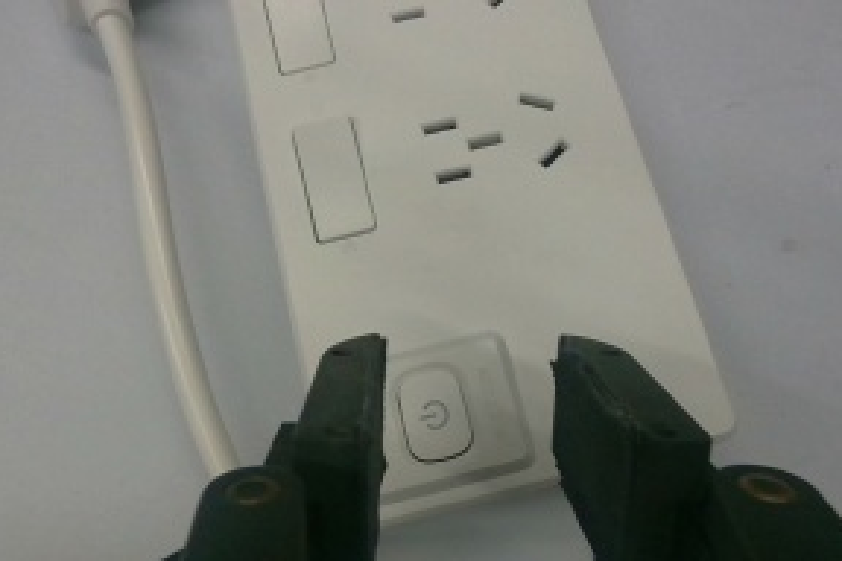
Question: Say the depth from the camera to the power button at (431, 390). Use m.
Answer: 0.129

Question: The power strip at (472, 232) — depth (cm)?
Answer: 13.7

